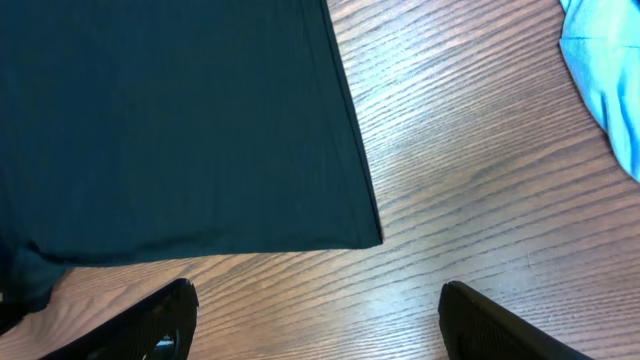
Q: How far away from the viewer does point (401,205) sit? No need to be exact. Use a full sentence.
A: As far as I can tell, point (401,205) is 276 mm from the camera.
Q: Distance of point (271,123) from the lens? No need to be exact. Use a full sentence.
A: From where the picture was taken, point (271,123) is about 298 mm away.
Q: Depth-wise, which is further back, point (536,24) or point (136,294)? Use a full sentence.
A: Out of point (536,24) and point (136,294), the one further from the camera is point (136,294).
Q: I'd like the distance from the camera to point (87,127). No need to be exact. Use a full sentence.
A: The depth of point (87,127) is 370 mm.
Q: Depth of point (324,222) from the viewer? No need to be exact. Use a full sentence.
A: Point (324,222) has a depth from the camera of 299 mm.
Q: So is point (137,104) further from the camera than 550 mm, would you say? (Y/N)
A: N.
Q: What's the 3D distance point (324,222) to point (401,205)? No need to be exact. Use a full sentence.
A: Point (324,222) and point (401,205) sit about 71 mm from each other.
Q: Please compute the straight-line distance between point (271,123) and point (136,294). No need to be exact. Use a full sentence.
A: The Euclidean distance from point (271,123) to point (136,294) measures 283 mm.
